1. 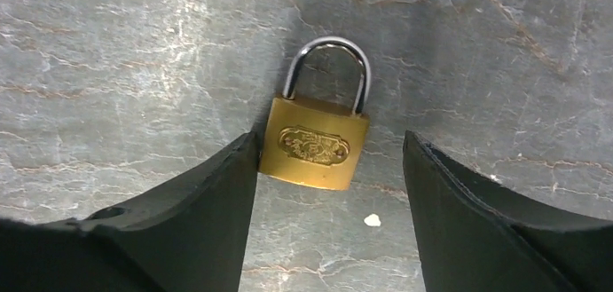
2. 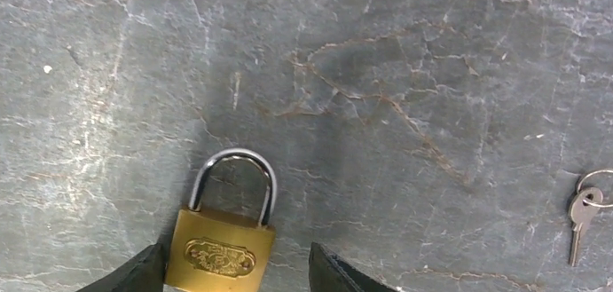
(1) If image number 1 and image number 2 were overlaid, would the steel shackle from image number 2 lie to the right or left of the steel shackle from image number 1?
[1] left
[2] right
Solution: [1]
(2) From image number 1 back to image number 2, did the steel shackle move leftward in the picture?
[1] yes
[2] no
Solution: [1]
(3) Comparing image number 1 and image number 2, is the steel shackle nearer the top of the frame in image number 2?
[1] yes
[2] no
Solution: [2]
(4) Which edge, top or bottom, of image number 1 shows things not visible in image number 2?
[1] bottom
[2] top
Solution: [1]
